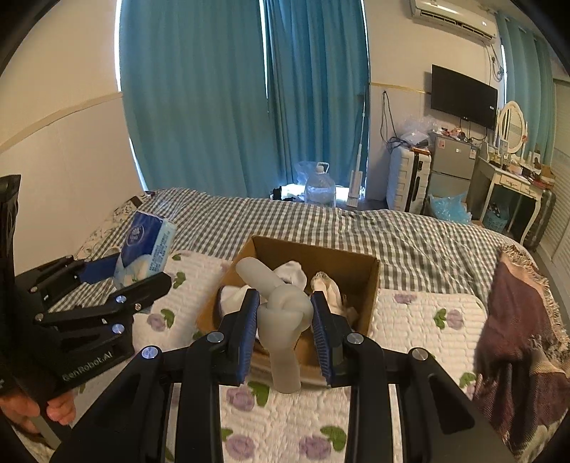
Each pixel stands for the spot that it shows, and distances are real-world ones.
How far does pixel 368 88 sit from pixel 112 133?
1923 mm

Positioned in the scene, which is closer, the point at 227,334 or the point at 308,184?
the point at 227,334

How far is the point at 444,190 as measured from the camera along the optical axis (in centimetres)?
139.4

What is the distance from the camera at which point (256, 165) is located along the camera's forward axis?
176.1cm

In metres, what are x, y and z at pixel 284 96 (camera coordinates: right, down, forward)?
(0.002, -1.364, 1.785)

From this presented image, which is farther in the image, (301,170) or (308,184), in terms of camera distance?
(301,170)

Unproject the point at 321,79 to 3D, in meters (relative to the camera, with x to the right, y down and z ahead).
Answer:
(0.344, -1.469, 1.616)

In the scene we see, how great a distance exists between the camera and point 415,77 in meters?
1.25

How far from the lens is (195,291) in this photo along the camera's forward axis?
43.1 centimetres

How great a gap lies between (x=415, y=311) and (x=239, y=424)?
352 millimetres

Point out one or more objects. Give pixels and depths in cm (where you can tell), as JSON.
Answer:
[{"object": "knotted white soft tube", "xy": [283, 313], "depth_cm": 10.6}, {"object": "grey checked bedspread", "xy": [410, 235], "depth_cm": 47.9}, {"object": "purple fringed blanket", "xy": [520, 342]}, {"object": "water jug", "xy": [321, 189]}, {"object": "white floral quilt", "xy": [285, 420], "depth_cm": 23.5}, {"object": "box", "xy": [360, 281], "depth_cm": 35.4}]

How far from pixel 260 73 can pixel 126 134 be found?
146.7 cm

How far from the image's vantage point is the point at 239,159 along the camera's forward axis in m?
1.50

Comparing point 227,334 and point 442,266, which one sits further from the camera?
point 442,266

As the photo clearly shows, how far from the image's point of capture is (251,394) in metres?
0.27

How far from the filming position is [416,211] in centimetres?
157.3

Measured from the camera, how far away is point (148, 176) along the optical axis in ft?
2.73

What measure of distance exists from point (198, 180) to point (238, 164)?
408mm
